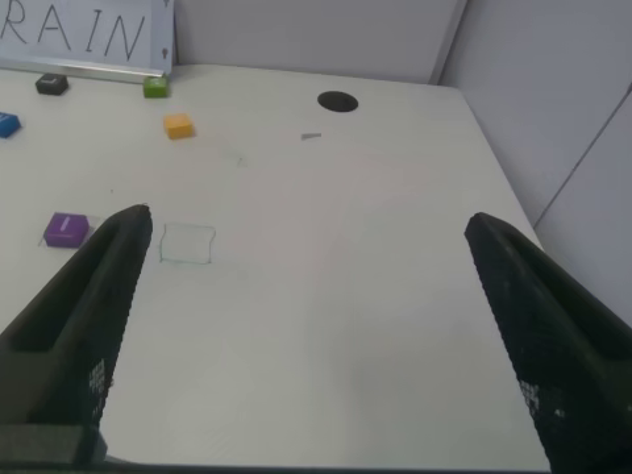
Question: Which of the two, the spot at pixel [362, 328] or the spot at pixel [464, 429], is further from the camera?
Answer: The spot at pixel [362, 328] is the farther one.

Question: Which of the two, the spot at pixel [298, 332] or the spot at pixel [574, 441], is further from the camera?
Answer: The spot at pixel [298, 332] is the farther one.

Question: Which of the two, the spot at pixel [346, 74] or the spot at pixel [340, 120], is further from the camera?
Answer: The spot at pixel [346, 74] is the farther one.

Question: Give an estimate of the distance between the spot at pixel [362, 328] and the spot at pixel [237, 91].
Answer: Approximately 40.8 centimeters.

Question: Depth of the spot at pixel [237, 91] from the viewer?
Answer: The camera is 61.0 centimeters from the spot at pixel [237, 91].

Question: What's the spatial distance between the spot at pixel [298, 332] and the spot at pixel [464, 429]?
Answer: Somewhere around 13.9 centimeters.

